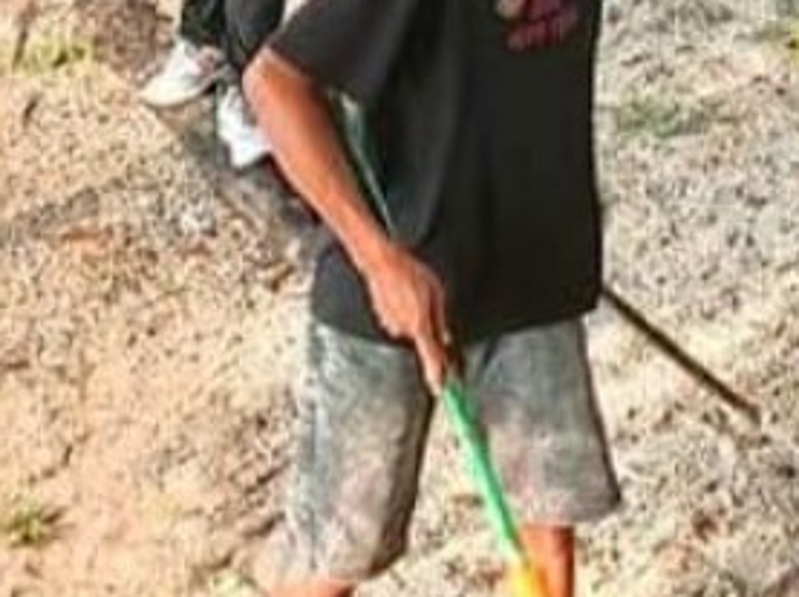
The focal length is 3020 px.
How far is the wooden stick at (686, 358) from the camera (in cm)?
504.7
